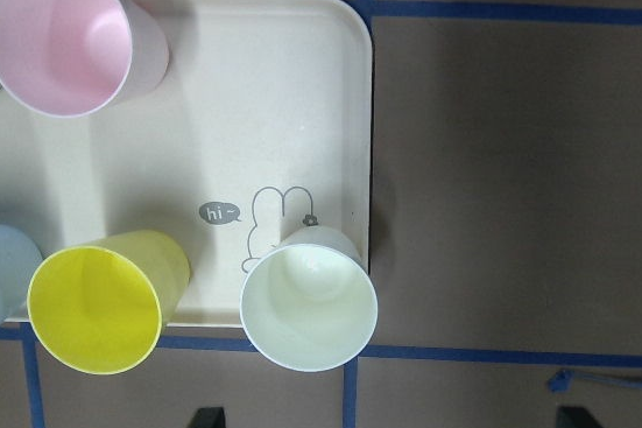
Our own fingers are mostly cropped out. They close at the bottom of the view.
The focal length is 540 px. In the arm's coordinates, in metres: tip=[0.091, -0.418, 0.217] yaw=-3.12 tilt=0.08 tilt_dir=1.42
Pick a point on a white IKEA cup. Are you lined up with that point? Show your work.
White IKEA cup: at (308, 300)
Spot straight below the gripper: (377, 243)
Error right in the picture ≈ -0.050 m
Error up in the picture ≈ -0.040 m
Picture right, in the arm's axes = (cos(yaw), sin(yaw)) = (cos(-3.12), sin(-3.12)) = (-1.000, -0.022)
Picture up, in the arm's axes = (-sin(yaw), cos(yaw)) = (0.022, -1.000)
Move = error right × picture right + error up × picture up = -0.050 × (-1.000, -0.022) + (-0.040) × (0.022, -1.000) = (0.049, 0.041) m
New position = tip + move = (0.091, -0.418) + (0.049, 0.041) = (0.140, -0.377) m
Length of the move = √(0.049² + 0.041²) = 0.064 m
Lined up (within 0.02 m)? 0.064 ≥ 0.02, so no
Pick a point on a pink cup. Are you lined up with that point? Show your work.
Pink cup: at (72, 47)
Spot straight below the gripper: (377, 243)
Error right in the picture ≈ -0.180 m
Error up in the picture ≈ 0.133 m
Picture right, in the arm's axes = (cos(yaw), sin(yaw)) = (cos(-3.12), sin(-3.12)) = (-1.000, -0.022)
Picture up, in the arm's axes = (-sin(yaw), cos(yaw)) = (0.022, -1.000)
Move = error right × picture right + error up × picture up = -0.180 × (-1.000, -0.022) + 0.133 × (0.022, -1.000) = (0.183, -0.129) m
New position = tip + move = (0.091, -0.418) + (0.183, -0.129) = (0.274, -0.547) m
Length of the move = √(0.183² + (-0.129)²) = 0.224 m
Lined up (within 0.02 m)? 0.224 ≥ 0.02, so no
